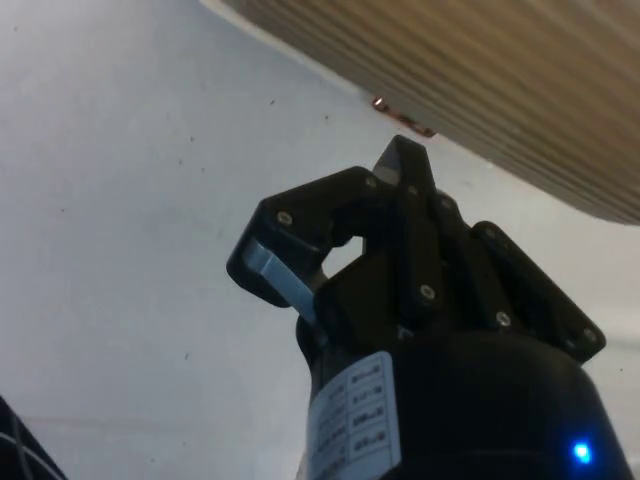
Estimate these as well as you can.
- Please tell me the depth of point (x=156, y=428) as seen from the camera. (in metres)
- About 0.746 metres.
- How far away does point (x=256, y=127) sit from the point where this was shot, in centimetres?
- About 49.0 centimetres.
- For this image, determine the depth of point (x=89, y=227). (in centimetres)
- About 54.3 centimetres.
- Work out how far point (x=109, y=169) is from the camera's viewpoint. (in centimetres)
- About 50.6 centimetres.
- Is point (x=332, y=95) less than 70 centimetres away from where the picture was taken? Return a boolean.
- True
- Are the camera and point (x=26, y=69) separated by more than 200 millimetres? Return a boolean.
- True
